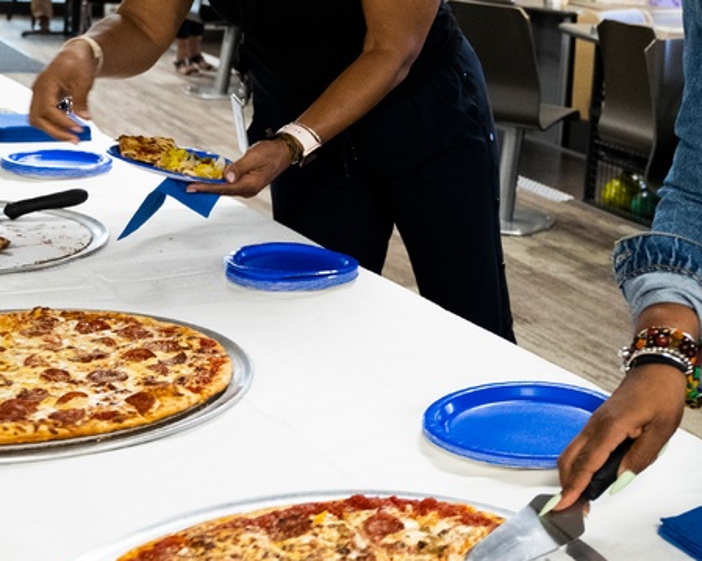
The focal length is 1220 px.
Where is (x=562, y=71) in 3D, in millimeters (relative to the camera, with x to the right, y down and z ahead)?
(1072, -1066, 6124)

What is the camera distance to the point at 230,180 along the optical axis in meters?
1.63

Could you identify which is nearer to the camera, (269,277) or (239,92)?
(269,277)

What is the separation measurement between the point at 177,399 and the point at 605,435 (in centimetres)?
42

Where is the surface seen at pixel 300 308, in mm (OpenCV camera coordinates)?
(-58, 33, 1478)

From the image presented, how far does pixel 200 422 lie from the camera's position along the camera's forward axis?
1.14 meters

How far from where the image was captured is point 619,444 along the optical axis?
3.10ft

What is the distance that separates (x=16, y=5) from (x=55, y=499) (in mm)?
9786

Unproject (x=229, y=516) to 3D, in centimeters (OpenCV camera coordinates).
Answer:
(-9, 18, 96)

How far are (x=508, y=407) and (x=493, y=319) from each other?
92cm

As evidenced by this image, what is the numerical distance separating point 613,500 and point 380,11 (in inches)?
41.8

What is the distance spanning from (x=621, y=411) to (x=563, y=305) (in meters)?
3.08

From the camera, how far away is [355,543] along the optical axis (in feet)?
3.04

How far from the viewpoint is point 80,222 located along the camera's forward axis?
181 centimetres

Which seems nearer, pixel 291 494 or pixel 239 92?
pixel 291 494

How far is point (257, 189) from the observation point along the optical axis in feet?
5.57

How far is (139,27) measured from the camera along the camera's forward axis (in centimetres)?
209

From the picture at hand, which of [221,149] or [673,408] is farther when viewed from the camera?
[221,149]

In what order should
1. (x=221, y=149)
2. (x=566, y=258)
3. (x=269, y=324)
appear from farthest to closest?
1. (x=221, y=149)
2. (x=566, y=258)
3. (x=269, y=324)

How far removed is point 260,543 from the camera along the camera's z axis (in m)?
0.93

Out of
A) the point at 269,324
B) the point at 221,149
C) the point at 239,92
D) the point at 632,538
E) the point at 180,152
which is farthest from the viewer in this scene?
the point at 221,149

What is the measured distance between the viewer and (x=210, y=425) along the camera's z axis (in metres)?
1.14

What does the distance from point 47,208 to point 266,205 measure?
2831 millimetres
